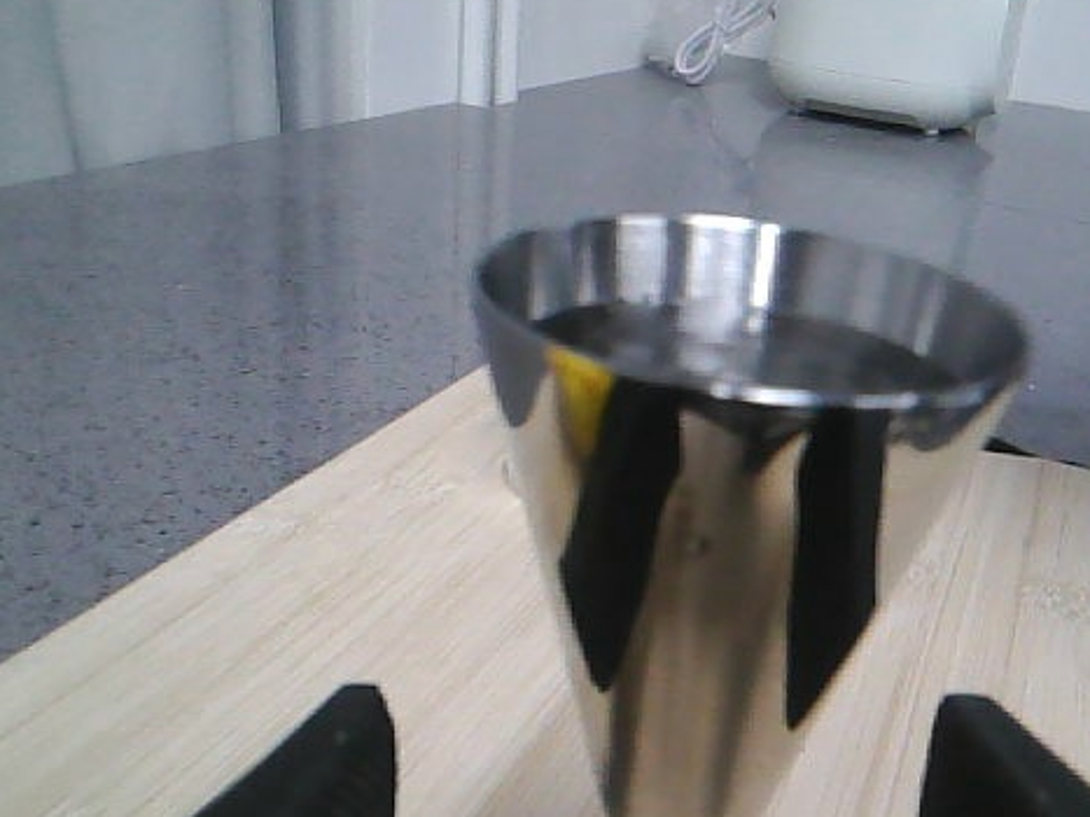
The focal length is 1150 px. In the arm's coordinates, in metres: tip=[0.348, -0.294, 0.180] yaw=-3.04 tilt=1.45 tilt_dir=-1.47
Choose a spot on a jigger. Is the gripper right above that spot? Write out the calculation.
Jigger: pixel (748, 407)
Where the gripper would land: (664, 767)
Offset right in the picture ≈ 0.002 m
Offset up in the picture ≈ -0.019 m, ignoring height (the point only appears above the landing spot because of the viewpoint)
Picture right, in the arm's axes = (cos(yaw), sin(yaw)) = (cos(-3.04), sin(-3.04)) = (-0.995, -0.101)
Picture up, in the arm's axes = (-sin(yaw), cos(yaw)) = (0.101, -0.995)
Move = offset right × picture right + offset up × picture up = 0.002 × (-0.995, -0.101) + (-0.019) × (0.101, -0.995) = (-0.004, 0.019) m
Goal = tip + move = (0.348, -0.294) + (-0.004, 0.019) = (0.344, -0.275) m
Distance to move = √((-0.004)² + 0.019²) = 0.019 m
Lined up (within 0.02 m)? 0.019 < 0.02, so yes
